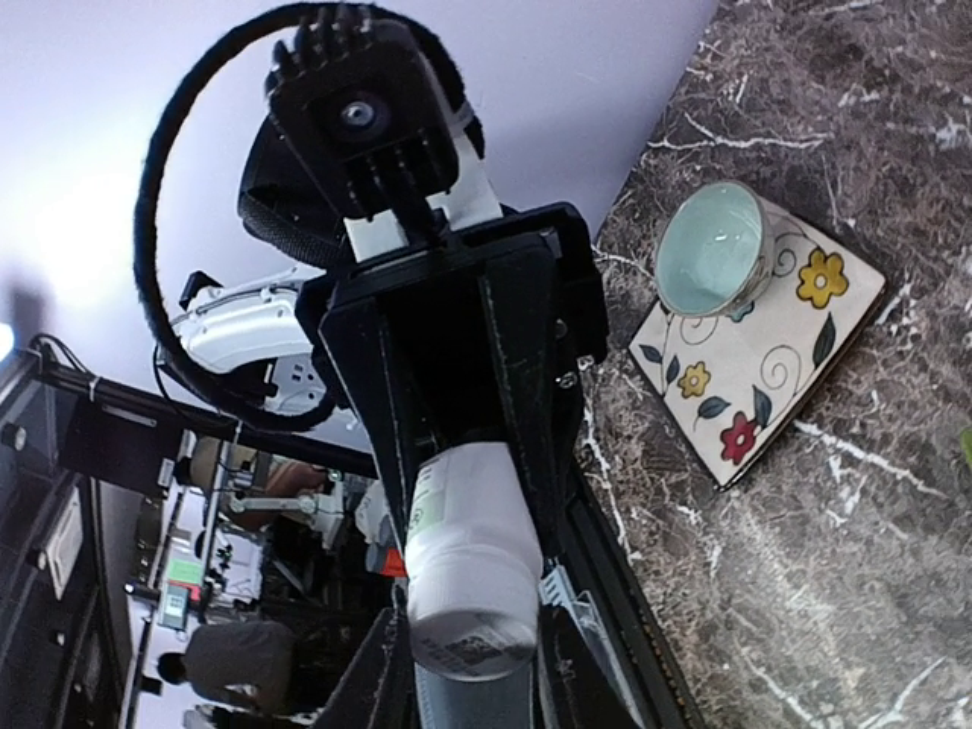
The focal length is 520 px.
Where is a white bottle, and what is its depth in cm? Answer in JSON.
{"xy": [474, 558], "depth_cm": 9.3}
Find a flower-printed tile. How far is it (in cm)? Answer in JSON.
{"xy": [734, 375], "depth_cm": 39.5}
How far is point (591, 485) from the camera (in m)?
0.538
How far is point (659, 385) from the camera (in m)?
0.466
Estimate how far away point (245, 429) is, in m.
0.775
